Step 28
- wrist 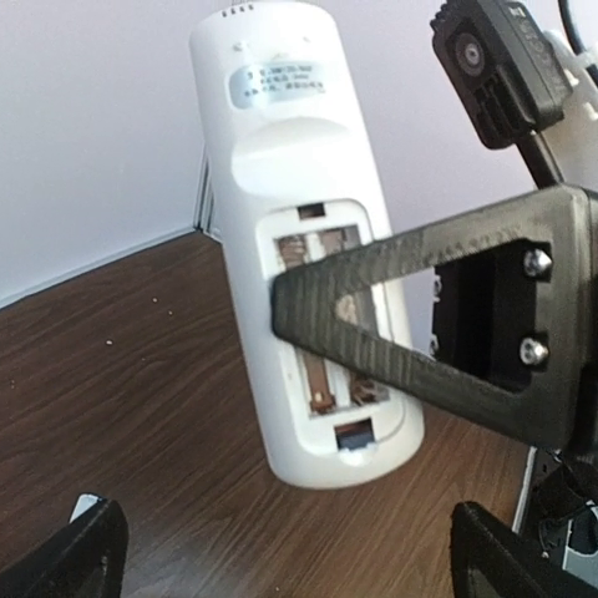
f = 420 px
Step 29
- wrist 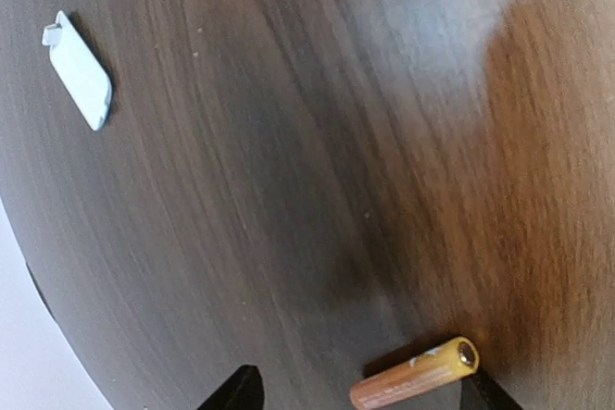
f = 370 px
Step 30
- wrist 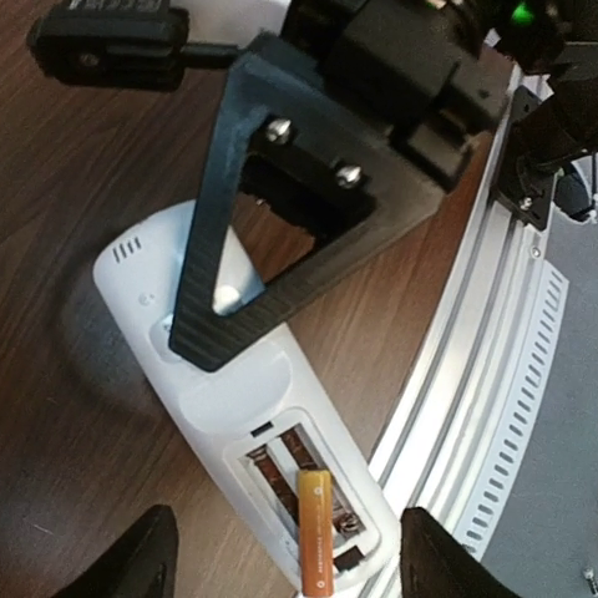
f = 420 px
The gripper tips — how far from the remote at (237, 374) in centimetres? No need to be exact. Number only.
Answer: 4
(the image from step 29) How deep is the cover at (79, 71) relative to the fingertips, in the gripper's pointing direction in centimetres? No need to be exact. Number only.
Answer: 6
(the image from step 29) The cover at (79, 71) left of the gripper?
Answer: yes
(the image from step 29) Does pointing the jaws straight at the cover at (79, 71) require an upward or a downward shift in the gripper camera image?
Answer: up
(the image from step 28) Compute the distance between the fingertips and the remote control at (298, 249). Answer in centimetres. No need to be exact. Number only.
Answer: 7
